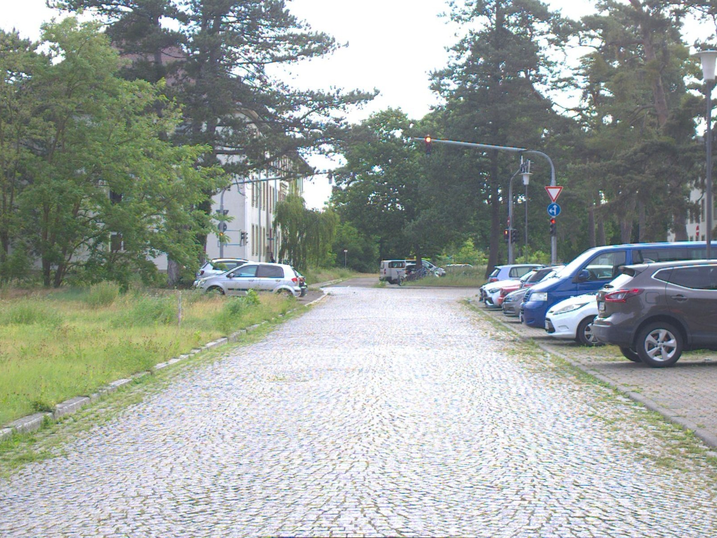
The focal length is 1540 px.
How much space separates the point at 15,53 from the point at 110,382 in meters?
36.9

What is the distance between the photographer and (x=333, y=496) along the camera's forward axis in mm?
10114

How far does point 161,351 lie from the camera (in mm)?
23902

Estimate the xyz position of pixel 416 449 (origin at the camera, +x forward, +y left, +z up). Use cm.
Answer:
(1245, -47, -145)

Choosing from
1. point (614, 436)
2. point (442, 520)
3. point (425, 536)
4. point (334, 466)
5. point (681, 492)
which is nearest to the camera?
point (425, 536)

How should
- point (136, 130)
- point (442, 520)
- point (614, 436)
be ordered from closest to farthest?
point (442, 520)
point (614, 436)
point (136, 130)

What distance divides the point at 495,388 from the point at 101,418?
5.11 meters

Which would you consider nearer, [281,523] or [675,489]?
[281,523]

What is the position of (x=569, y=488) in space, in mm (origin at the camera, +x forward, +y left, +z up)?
(10474, -1442, -1485)

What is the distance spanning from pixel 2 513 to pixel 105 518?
91cm

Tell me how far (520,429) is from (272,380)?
679cm

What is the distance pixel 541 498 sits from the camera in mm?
9978

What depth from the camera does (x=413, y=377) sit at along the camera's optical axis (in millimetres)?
20749

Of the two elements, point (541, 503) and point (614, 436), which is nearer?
point (541, 503)

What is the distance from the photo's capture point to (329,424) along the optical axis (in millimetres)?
14549

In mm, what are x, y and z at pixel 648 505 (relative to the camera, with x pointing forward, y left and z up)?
(9790, -1847, -1495)

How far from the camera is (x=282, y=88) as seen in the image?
78671 millimetres

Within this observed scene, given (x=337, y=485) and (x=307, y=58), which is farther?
(x=307, y=58)

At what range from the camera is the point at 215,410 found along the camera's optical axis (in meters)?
16.2

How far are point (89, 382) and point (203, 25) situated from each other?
6259 cm

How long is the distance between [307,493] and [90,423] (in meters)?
6.11

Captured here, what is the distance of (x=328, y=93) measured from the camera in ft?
262

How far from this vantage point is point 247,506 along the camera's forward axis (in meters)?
9.78
